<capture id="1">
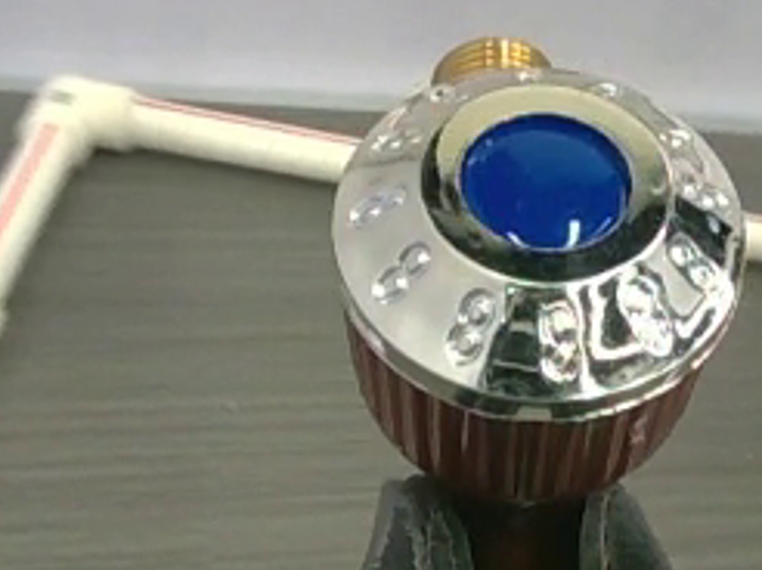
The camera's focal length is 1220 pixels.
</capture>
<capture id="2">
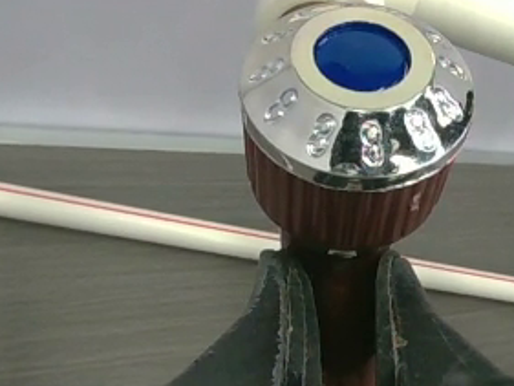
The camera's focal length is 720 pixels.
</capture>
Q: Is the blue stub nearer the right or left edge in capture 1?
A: right
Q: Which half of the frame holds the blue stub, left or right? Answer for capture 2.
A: right
